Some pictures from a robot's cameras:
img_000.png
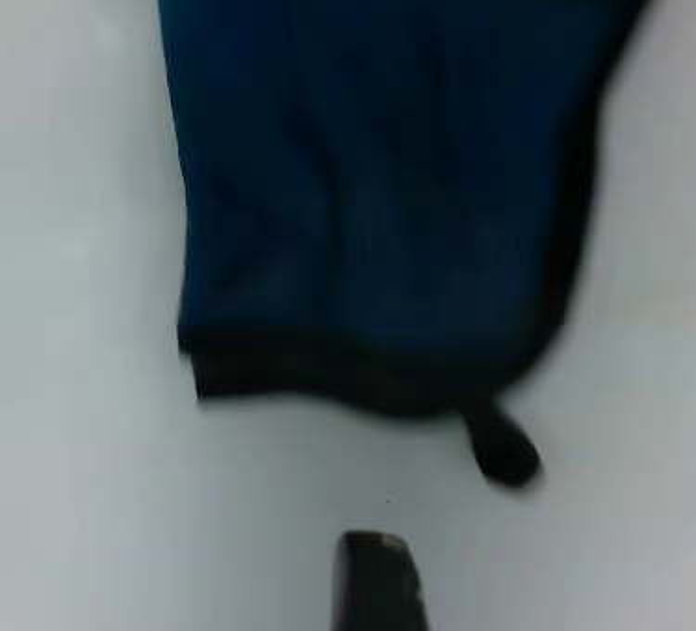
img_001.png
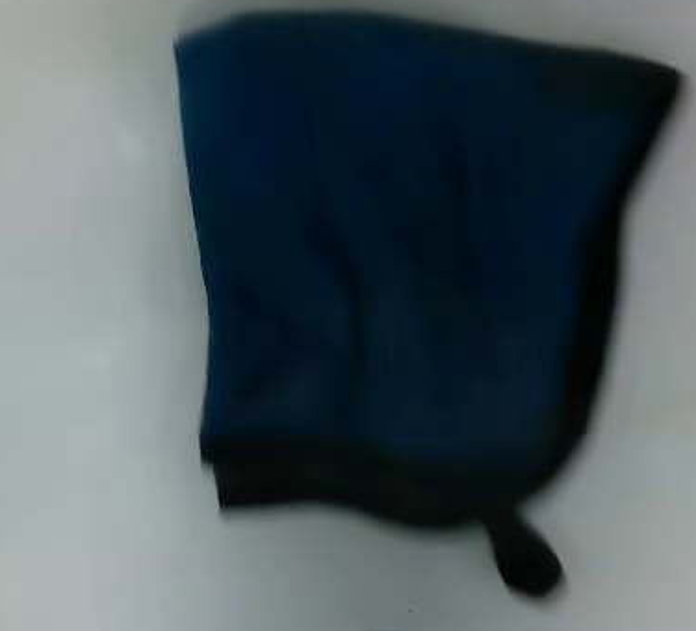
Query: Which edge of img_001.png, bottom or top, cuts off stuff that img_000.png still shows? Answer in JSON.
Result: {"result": "bottom"}
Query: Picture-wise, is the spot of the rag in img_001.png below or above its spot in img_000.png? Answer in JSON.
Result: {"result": "below"}
